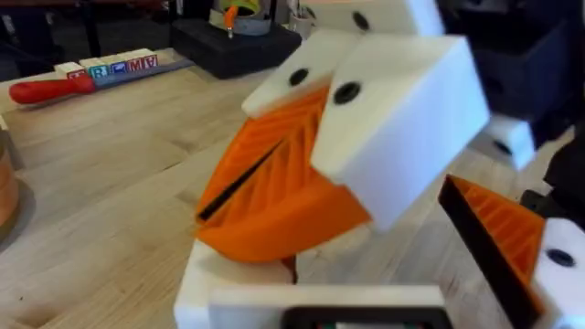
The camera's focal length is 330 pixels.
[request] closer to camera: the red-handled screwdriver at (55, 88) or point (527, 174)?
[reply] red-handled screwdriver at (55, 88)
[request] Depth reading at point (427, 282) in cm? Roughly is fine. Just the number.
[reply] 34
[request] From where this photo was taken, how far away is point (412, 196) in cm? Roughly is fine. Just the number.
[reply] 12
